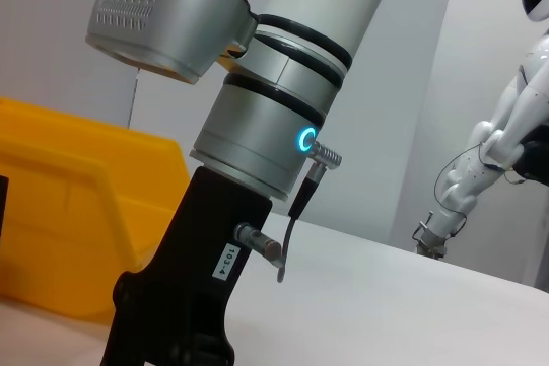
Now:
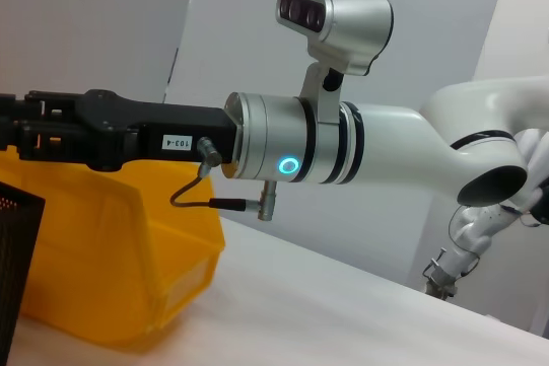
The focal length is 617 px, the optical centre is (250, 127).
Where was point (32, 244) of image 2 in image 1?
[0, 223]
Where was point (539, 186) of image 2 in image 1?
[520, 142]
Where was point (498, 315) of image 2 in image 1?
[490, 273]
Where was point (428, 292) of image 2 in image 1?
[419, 253]
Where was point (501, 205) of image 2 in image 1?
[484, 163]
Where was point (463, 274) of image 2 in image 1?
[452, 234]
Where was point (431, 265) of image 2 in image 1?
[420, 228]
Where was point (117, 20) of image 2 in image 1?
[79, 2]
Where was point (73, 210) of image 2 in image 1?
[41, 189]
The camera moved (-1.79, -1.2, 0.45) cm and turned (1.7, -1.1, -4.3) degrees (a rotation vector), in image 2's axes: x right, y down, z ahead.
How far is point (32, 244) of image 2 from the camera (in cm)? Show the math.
Same point in image 1: (0, 223)
Lens distortion: small
Corrected for the turn = (0, 223) rotated by (-1.7, 1.1, 4.3) degrees = (5, 222)
Parallax in x = 5 - 32 = -27 px
Pixels from centre = 5 - 250 = -245 px
Depth = (focal length · move right - pixels from centre · move ahead) / parallax = (617 · (-1.79) - (-245) · 0.45) / (-27) = (-1104.43 - (-110.25)) / (-27) = -994.18 / (-27) = 36.8 cm
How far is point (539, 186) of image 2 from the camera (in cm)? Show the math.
Same point in image 1: (520, 142)
Lens distortion: small
Corrected for the turn = (520, 142) rotated by (-1.7, 1.1, 4.3) degrees = (532, 181)
Parallax in x = 532 - 539 = -7 px, too small to triangulate
Estimated depth ≈ 185.2 cm
